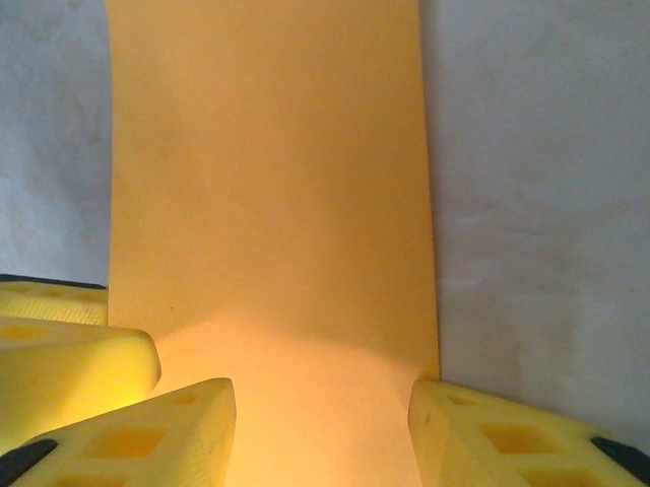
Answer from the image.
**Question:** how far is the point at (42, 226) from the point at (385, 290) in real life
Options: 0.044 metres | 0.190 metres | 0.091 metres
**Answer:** 0.190 metres

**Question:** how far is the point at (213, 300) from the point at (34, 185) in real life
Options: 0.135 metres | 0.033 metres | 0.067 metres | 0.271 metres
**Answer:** 0.135 metres

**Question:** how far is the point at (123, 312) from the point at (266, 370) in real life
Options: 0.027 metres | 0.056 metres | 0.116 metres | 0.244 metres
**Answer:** 0.056 metres

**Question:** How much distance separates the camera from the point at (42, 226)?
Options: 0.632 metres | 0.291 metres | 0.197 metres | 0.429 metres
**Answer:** 0.197 metres

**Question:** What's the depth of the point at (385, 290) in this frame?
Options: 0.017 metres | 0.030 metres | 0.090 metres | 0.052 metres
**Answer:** 0.090 metres

